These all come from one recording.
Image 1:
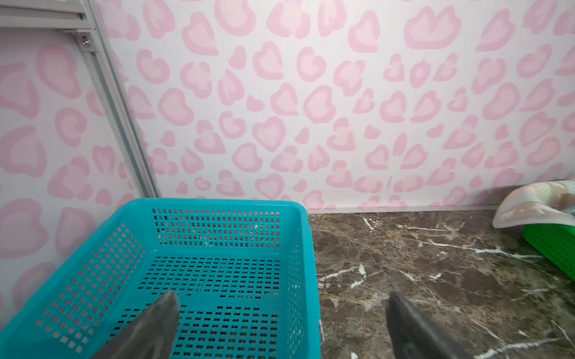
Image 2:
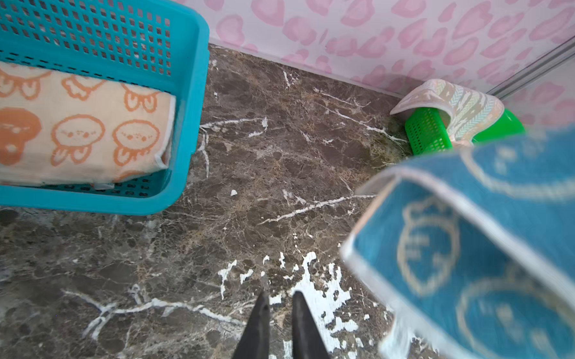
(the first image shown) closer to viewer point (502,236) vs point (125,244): Point (125,244)
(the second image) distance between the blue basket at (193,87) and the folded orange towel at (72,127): 0.145 m
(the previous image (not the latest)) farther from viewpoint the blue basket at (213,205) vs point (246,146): Point (246,146)
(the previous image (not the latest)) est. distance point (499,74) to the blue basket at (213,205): 0.616 m
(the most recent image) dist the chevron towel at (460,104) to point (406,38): 0.207 m
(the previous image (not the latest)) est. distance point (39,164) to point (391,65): 0.597 m
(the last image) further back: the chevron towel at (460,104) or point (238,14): The chevron towel at (460,104)
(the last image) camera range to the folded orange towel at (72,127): 0.235 m
